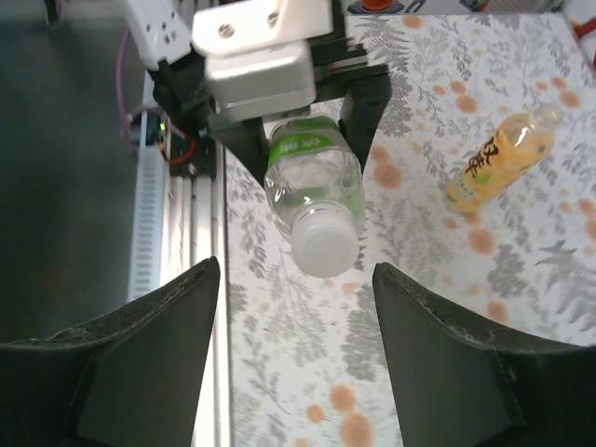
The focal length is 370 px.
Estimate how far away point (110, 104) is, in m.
0.607
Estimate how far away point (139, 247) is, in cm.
51.6
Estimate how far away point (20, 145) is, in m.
0.567
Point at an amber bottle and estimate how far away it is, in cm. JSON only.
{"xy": [498, 154], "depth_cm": 43.3}
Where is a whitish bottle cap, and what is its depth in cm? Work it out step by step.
Location: (326, 249)
Edge pixels: (319, 203), (328, 277)
Span in pixels = √((328 − 319)² + (277 − 203)²) = 75 px
Real span ≈ 3.6 cm
Distance from the camera = focal length × real span ÷ span in pixels = 370 × 3.6 ÷ 75 = 17.8 cm
